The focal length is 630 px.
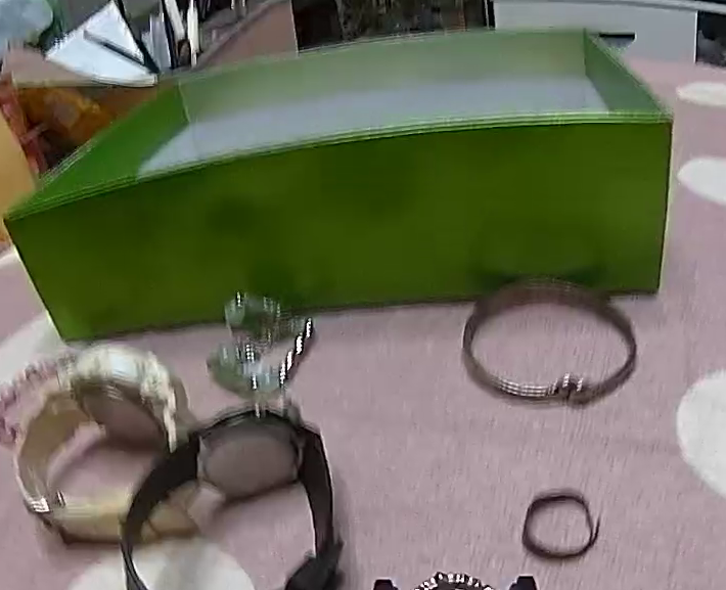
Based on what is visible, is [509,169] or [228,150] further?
[228,150]

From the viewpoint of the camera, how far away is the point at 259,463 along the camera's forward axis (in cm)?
17.5

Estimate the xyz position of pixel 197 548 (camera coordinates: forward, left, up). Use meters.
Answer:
(0.170, 0.050, -0.071)

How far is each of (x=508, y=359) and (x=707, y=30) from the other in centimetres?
184.7

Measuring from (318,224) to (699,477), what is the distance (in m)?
0.157

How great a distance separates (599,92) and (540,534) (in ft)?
0.886

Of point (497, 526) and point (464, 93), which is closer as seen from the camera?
point (497, 526)

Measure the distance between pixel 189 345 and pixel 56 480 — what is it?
0.080m

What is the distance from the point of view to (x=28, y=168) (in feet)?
1.517

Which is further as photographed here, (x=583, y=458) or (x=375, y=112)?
(x=375, y=112)

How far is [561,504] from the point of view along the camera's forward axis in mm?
157

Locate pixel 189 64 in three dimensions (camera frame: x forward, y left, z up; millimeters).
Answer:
(555, 166, 222)

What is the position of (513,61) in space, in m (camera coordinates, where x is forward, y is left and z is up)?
(0.376, -0.089, 0.152)

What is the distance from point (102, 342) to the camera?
0.924 feet

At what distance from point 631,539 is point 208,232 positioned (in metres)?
0.186

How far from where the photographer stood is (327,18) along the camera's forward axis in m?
3.797

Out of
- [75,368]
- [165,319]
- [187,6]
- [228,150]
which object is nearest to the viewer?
[75,368]

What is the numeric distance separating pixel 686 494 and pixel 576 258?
103 millimetres

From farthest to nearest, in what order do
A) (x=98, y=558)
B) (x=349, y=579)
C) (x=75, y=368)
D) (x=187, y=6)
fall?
(x=187, y=6), (x=75, y=368), (x=98, y=558), (x=349, y=579)

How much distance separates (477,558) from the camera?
149mm

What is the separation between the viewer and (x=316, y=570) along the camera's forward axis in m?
0.138

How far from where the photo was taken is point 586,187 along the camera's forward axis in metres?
0.210

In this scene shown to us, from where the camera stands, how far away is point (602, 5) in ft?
5.247
